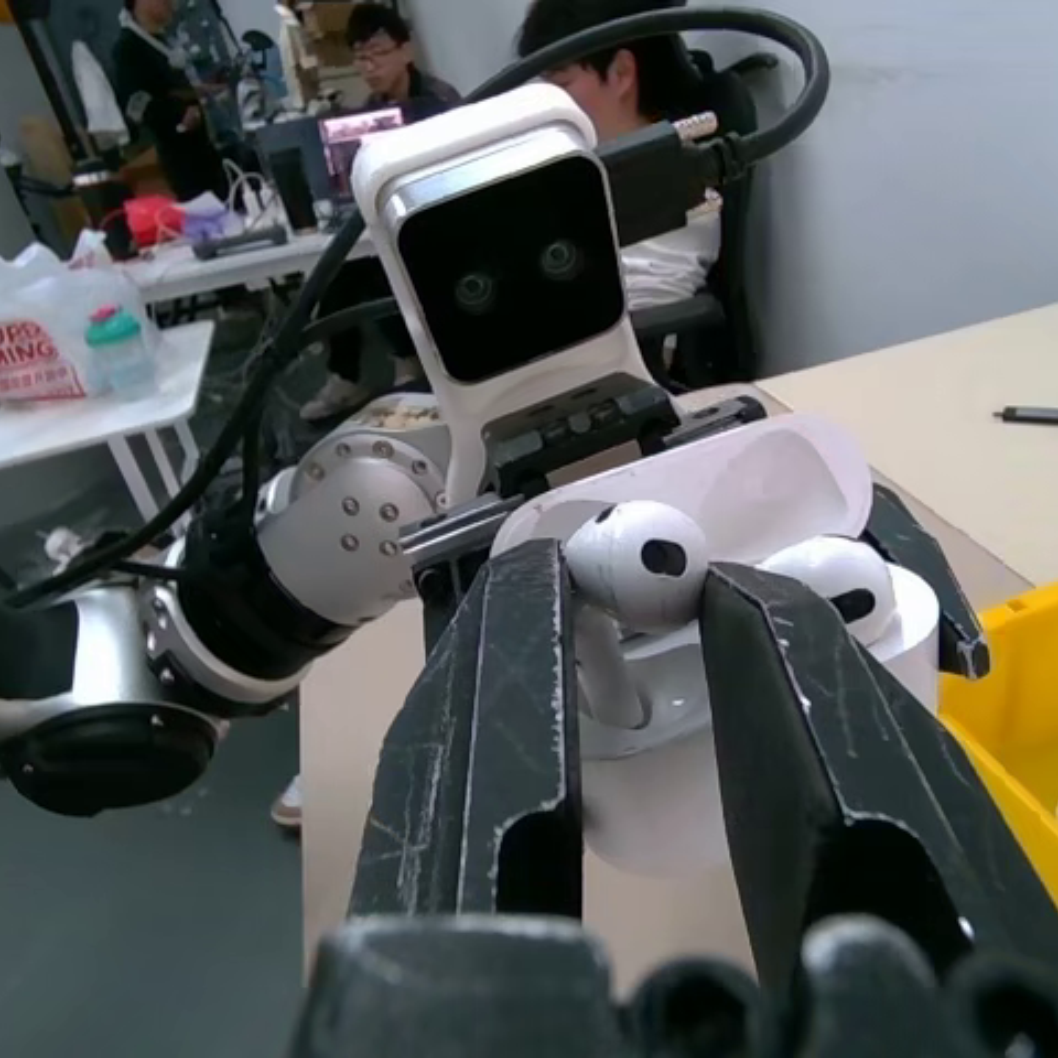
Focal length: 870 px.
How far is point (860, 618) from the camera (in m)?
0.119
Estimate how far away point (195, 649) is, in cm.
28.6
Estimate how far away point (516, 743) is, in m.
0.063
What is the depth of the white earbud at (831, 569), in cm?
11.7
